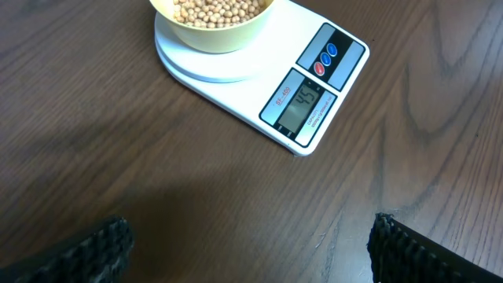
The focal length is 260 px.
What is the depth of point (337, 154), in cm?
25.2
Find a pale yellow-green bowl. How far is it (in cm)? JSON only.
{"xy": [224, 39], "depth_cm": 21.5}
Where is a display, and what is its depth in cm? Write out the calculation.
Location: (306, 97)
Edges: (290, 103), (307, 114)
Size in the image = sqrt((307 - 290)^2 + (114 - 103)^2) = 20 px
Actual size: about 2.0 cm
Depth = focal length * actual size / size in the image = 260 * 2.0 / 20 = 26.0 cm
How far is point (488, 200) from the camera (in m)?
0.239
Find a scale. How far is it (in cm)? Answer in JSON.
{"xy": [280, 82], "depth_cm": 25.4}
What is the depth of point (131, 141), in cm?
25.3
